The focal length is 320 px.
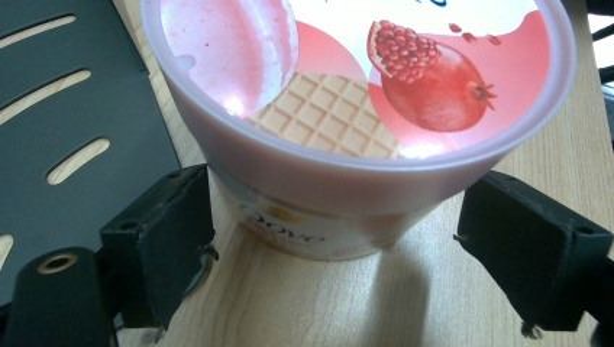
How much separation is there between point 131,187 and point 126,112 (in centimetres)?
3.7

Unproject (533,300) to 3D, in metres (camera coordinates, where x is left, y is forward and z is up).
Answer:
(-0.049, 0.068, -0.027)

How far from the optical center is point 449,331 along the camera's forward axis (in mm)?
106

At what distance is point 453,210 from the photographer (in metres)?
0.127

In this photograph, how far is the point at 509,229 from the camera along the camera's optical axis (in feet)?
0.243

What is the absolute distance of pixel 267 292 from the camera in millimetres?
107

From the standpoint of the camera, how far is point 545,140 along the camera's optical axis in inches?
5.76

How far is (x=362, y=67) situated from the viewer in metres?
0.073

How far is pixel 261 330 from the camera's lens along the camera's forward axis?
102 millimetres

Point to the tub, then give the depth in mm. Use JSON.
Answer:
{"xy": [354, 109], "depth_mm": 68}

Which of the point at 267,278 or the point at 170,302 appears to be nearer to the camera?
the point at 170,302

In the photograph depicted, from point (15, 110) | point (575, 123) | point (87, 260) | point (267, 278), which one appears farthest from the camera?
point (575, 123)

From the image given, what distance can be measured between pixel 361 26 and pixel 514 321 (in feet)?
0.364

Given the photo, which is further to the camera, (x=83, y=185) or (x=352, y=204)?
(x=83, y=185)

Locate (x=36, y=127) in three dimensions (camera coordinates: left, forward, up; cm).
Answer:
(11.1, 12.8, 1.9)

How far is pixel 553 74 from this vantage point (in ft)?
0.232

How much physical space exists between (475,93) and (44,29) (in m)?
0.192

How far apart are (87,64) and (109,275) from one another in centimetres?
12.5
